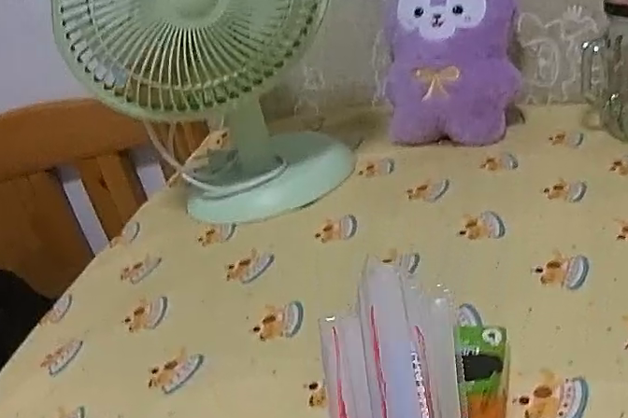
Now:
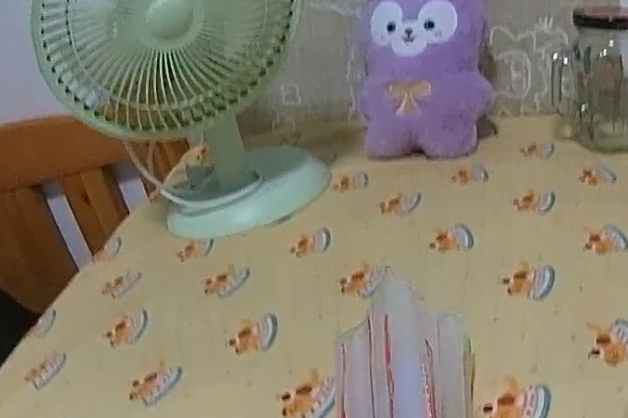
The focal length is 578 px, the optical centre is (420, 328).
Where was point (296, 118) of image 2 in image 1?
[320, 102]
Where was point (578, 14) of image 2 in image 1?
[608, 2]
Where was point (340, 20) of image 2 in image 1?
[366, 4]
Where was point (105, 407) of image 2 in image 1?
[122, 394]
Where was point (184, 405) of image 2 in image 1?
[206, 393]
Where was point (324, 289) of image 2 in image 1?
[351, 276]
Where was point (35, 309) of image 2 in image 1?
[50, 294]
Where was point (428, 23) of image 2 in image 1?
[456, 8]
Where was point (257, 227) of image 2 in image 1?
[281, 212]
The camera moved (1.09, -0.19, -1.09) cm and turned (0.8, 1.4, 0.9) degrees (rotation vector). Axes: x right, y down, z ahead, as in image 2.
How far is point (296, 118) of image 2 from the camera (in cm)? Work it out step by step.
Same point in image 1: (320, 102)
Lens distortion: too large to triangulate
Depth by eye ≈ 67.5 cm
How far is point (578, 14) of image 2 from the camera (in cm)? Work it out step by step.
Same point in image 1: (608, 2)
Lens distortion: too large to triangulate
Depth by eye ≈ 47.2 cm
